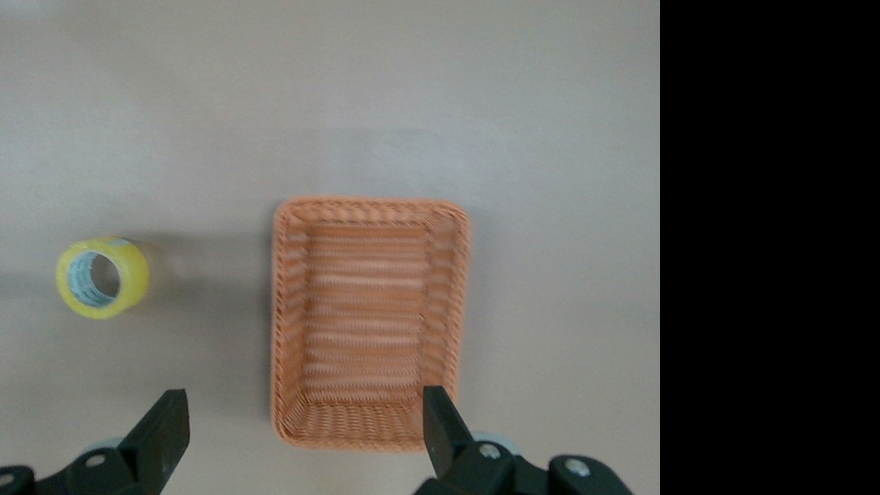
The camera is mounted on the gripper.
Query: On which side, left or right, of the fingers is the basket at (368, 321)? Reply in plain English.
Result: From what I can see, right.
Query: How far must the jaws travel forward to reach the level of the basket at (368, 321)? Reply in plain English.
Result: Roughly 40.4 centimeters.
